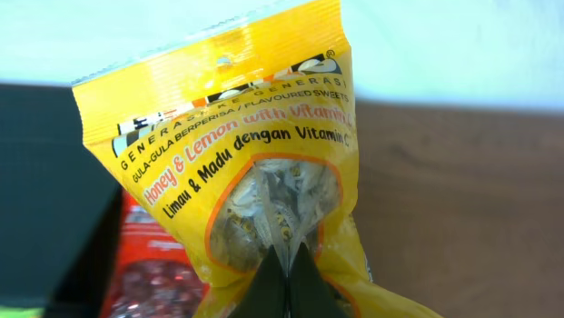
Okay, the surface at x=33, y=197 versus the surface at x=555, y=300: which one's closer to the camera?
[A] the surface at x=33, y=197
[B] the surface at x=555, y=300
A
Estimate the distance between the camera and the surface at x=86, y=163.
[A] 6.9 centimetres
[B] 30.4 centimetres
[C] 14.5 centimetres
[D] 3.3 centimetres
B
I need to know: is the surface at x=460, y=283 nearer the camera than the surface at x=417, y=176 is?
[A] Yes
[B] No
A
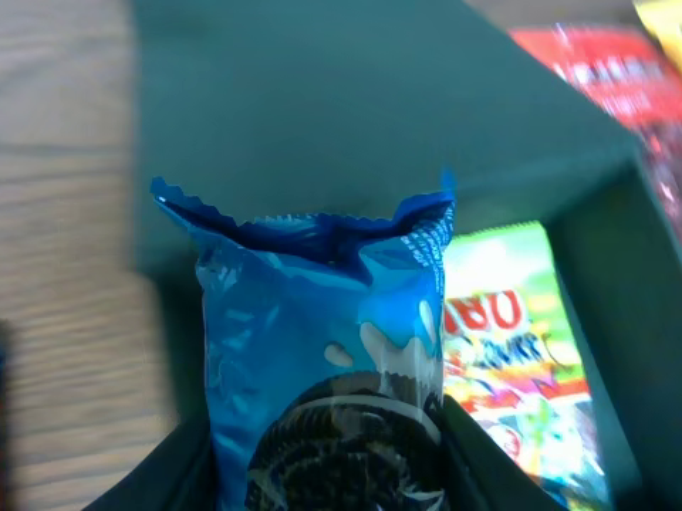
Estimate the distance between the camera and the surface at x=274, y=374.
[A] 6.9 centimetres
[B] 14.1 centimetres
A
